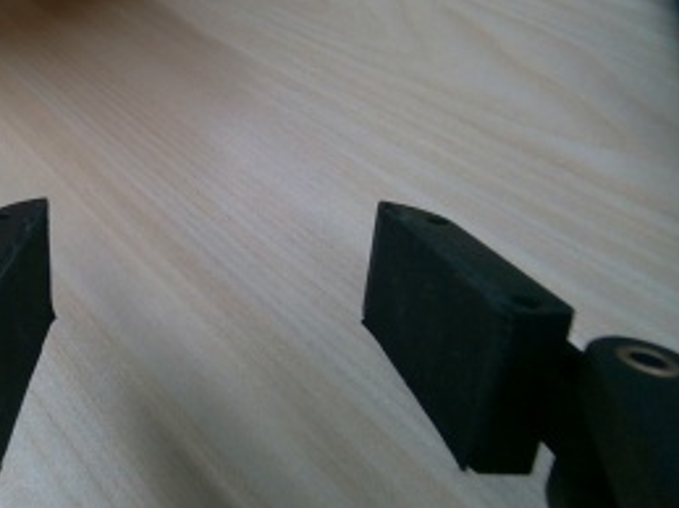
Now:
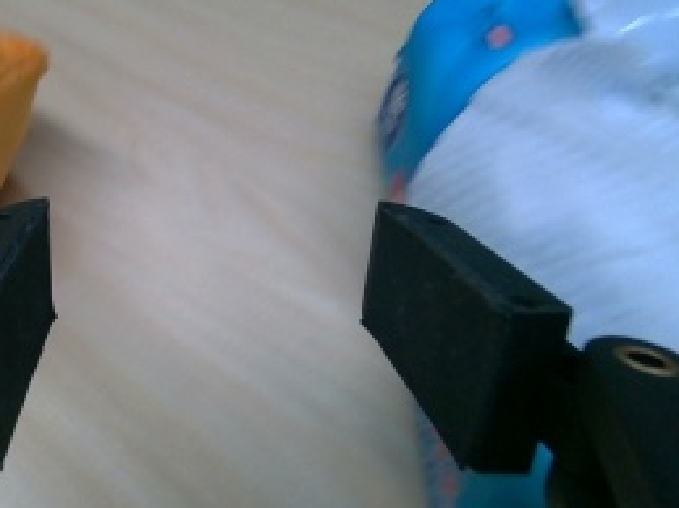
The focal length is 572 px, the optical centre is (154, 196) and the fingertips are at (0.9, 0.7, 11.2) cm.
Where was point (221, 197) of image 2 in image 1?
[430, 24]
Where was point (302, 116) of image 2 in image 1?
out of view
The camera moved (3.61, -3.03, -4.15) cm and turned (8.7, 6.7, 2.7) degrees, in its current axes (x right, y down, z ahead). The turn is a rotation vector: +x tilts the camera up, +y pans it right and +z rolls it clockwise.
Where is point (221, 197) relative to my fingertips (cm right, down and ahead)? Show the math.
Same point in image 1: (430, 24)
Lens distortion: small
Corrected for the turn = (430, 24) rotated by (-8.7, -6.7, -2.7) degrees = (338, 111)
Disparity in x = 338 - 221 = 117 px
Pixels from centre = 338 - 154 = 184 px
Depth = (focal length * move right - pixels from centre * move ahead) / disparity = (572 * 3.61 - 184 * (-4.15)) / 117 = (2064.92 - (-763.6)) / 117 = 2828.52 / 117 = 24.2 cm
Right of the camera = (x - centre x) * depth / focal length = (221 - 154) * 24.2 / 572 = 2.8 cm
Down from the camera = (y - centre y) * depth / focal length = (197 - 196) * 24.2 / 572 = 0.0 cm
From the fingertips = (right, down, depth) - fingertips = (2.8, 0.0, 24.2) - (0.9, 0.7, 11.2) = (1.9, -0.7, 13.0) cm
If I closed now, would that point be between the fingertips? no
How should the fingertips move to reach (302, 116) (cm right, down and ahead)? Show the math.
Same point in image 1: out of view, so can't triangulate
Depth: about 27.0 cm
Right of the camera = (x - centre x) * depth / focal length = (302 - 154) * 27.0 / 572 = 7.0 cm
Down from the camera = (y - centre y) * depth / focal length = (116 - 196) * 27.0 / 572 = -3.8 cm
From the fingertips = (right, down, depth) - fingertips = (7.0, -3.8, 27.0) - (0.9, 0.7, 11.2) = (6.1, -4.5, 15.8) cm
If I closed now, would that point be between the fingertips? no
